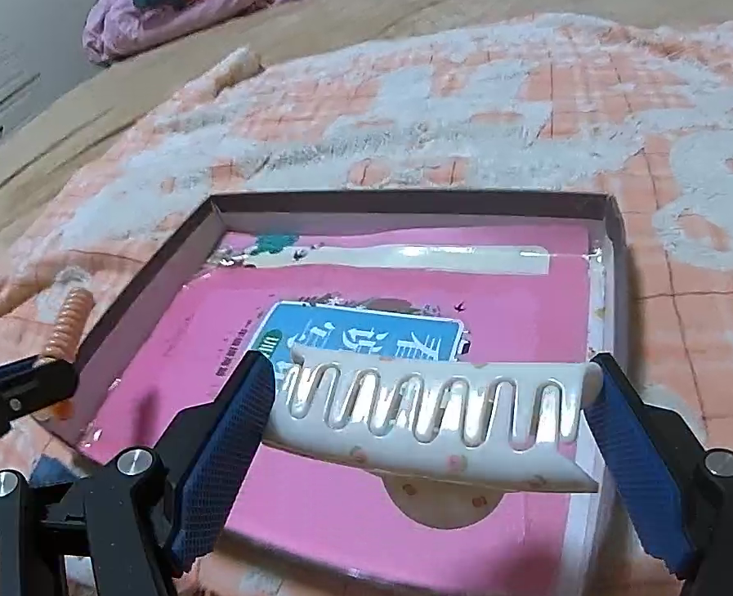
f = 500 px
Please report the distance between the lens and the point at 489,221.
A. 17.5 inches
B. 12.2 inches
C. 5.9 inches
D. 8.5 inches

B

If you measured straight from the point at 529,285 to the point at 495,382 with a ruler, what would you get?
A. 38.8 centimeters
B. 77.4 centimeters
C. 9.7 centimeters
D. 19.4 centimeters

D

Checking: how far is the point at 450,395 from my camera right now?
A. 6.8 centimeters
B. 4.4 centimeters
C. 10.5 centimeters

C

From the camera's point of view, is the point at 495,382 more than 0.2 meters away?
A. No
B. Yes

A

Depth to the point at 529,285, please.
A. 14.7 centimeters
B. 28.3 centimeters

B

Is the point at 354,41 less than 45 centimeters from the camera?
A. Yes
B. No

B

